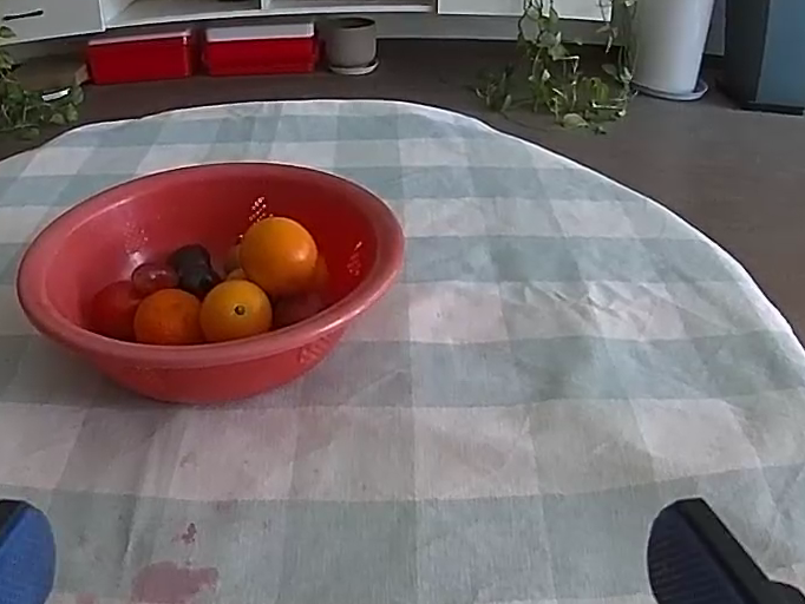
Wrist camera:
Q1. If the robot grabbed at the view's centre and missed the bowl @ (132,222), which way should the next attempt move, right or left?
A1. Left

Q2. For someone standing behind the camera and looking the same way, is the bowl @ (132,222) to their left or right?
A2. Left

